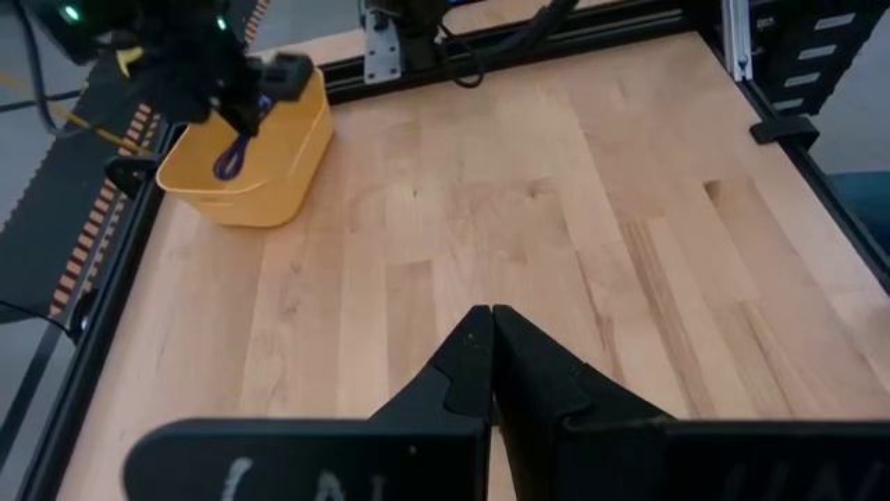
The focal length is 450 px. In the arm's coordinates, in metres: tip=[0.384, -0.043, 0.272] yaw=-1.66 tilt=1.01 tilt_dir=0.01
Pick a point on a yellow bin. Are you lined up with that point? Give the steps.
Yellow bin: pixel (252, 201)
Where the gripper would land if lowered straight down: below the image
Error right in the image ~ -0.249 m
Error up in the image ~ 0.277 m
Image right, in the arm's axes = (cos(yaw), sin(yaw)) = (cos(-1.66), sin(-1.66)) = (-0.089, -0.996)
Image up, in the arm's axes = (-sin(yaw), cos(yaw)) = (0.996, -0.089)
Move = error right * image right + error up * image up = -0.249 * (-0.089, -0.996) + 0.277 * (0.996, -0.089) = (0.298, 0.223) m
Target = tip + move = (0.384, -0.043) + (0.298, 0.223) = (0.682, 0.180) m
Length of the move = sqrt(0.298**2 + 0.223**2) = 0.372 m
Lined up (within 0.02 m)? 0.372 >= 0.02, so no
